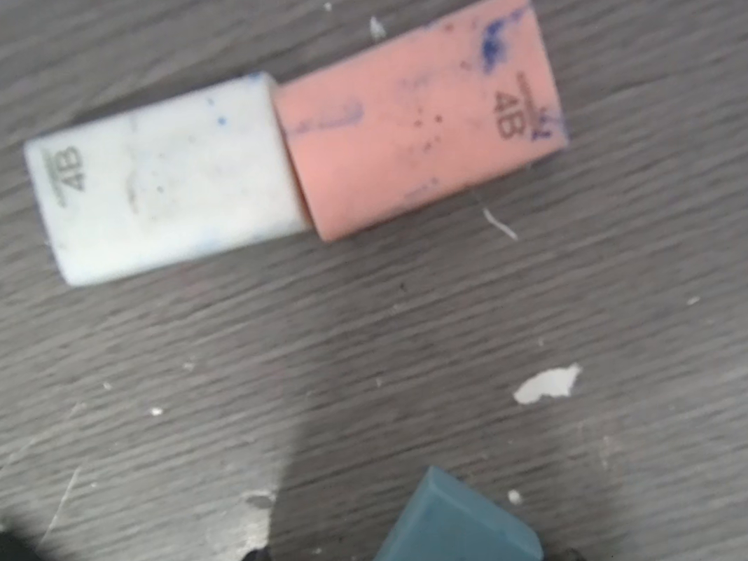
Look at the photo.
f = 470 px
Which way would a fan aimed from the blue eraser located at x=460, y=555 at the white eraser located at x=161, y=185 push the air, right or left as seen by the camera? Answer: Left.
With x set to the blue eraser located at x=460, y=555's center column, would img[:, x:] contain the white eraser located at x=161, y=185's center? Answer: No.
If objects were handed over in order from the top of the image to the bottom, which of the blue eraser located at x=460, y=555 or the white eraser located at x=161, y=185 would be handed over last? Answer: The blue eraser.
